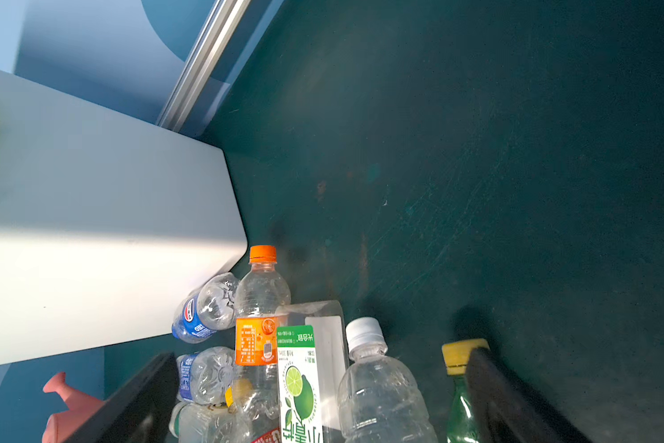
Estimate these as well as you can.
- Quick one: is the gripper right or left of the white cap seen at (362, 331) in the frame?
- Left.
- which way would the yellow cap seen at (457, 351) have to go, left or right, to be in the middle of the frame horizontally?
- Left.
